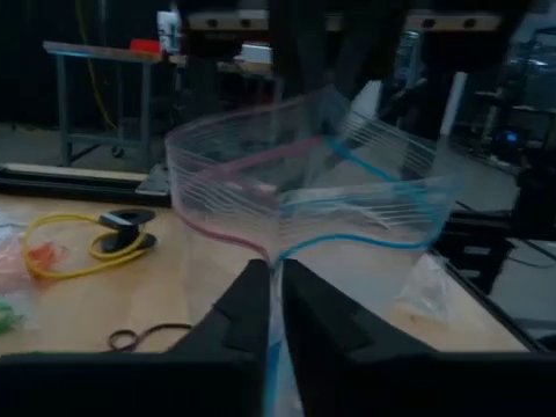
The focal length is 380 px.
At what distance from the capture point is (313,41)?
0.193 metres

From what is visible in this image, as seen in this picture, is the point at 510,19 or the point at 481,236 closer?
the point at 510,19

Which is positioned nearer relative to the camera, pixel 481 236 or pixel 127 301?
pixel 127 301

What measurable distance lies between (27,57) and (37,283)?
13.751ft

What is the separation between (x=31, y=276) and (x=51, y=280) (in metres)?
0.034

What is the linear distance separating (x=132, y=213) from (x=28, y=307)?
0.564 ft

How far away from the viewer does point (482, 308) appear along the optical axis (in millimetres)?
432

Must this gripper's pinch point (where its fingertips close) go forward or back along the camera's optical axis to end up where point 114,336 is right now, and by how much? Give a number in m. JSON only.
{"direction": "forward", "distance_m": 0.188}

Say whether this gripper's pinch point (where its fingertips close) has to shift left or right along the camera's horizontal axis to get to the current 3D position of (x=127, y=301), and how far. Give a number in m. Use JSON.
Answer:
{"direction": "left", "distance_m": 0.144}

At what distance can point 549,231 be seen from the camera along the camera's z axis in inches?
26.73

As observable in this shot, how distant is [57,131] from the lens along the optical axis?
397.0 cm

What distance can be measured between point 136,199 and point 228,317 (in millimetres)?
554

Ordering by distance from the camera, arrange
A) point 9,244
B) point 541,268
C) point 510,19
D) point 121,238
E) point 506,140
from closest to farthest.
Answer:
point 510,19 → point 9,244 → point 121,238 → point 541,268 → point 506,140

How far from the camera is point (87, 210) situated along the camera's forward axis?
53.5 centimetres

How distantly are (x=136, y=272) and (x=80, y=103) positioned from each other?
3.681m

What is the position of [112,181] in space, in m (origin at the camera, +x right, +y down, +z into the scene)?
(-0.287, -0.047, 0.628)

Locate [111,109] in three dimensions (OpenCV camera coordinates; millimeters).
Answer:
(-1605, -957, 3487)

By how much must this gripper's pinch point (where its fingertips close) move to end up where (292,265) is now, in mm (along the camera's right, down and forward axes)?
(4, -5, -8)

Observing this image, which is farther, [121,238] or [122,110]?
[122,110]

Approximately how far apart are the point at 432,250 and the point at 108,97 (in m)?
3.598

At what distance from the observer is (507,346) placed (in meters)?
0.370

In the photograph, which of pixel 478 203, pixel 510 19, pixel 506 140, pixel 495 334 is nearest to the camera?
pixel 510 19

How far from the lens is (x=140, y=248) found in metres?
0.433

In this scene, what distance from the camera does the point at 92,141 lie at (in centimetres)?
319.4

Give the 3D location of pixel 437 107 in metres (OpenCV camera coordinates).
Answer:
(0.233, -0.150, 0.575)

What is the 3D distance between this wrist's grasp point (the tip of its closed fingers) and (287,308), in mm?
16

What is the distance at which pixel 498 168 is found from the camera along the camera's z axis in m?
4.359
